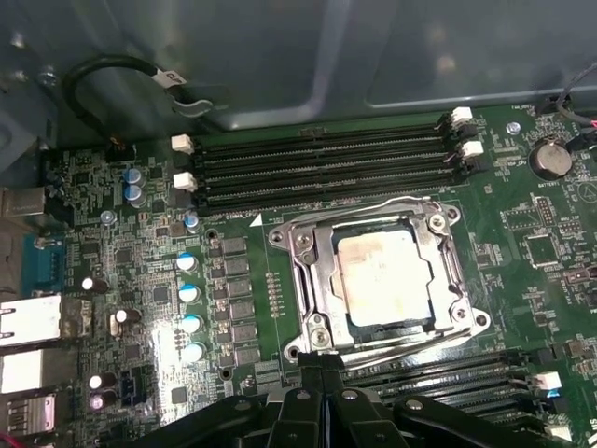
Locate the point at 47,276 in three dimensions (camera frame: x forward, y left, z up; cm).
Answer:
(16.9, 11.6, -2.2)

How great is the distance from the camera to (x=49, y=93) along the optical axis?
0.151 metres

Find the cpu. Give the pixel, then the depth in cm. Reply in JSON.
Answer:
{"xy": [382, 274], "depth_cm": 18.0}

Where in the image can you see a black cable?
(110,63)

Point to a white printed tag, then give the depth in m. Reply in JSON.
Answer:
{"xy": [169, 77], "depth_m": 0.160}

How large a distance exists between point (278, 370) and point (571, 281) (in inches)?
6.33

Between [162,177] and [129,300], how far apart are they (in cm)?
6.5

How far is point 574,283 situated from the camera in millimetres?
194

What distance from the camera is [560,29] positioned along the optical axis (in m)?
0.169

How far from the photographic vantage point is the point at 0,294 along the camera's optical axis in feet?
0.490

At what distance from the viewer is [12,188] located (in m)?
0.163

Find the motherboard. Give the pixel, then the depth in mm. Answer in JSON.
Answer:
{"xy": [550, 290], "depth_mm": 192}

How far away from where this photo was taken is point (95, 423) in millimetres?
160

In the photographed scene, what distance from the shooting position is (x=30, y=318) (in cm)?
14.3

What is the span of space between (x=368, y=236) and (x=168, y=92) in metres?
0.117

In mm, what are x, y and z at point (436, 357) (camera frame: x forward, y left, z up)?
(178, -67, -62)

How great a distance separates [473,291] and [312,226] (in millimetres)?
89

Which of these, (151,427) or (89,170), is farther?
(89,170)

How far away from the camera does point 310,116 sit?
0.207 meters

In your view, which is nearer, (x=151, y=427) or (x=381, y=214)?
(x=151, y=427)
